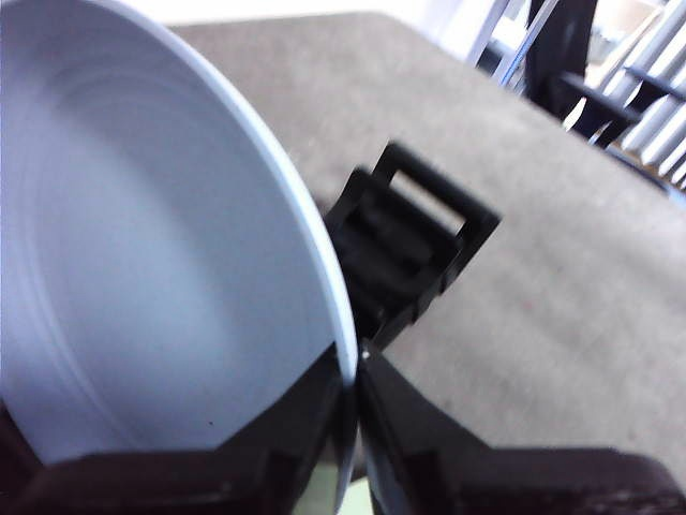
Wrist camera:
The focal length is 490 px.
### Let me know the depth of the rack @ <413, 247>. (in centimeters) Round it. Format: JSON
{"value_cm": 41}

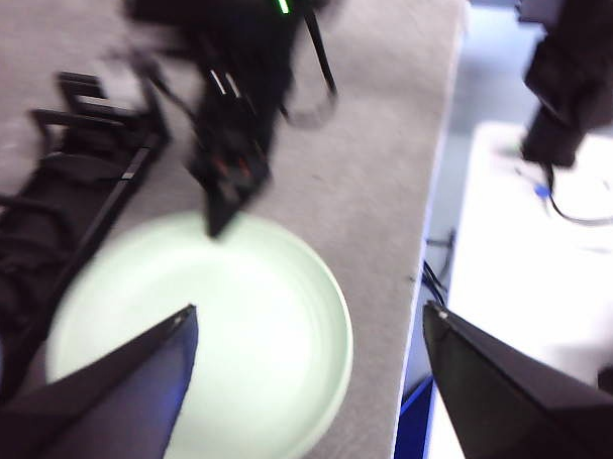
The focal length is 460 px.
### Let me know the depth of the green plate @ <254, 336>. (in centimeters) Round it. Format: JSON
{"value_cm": 37}

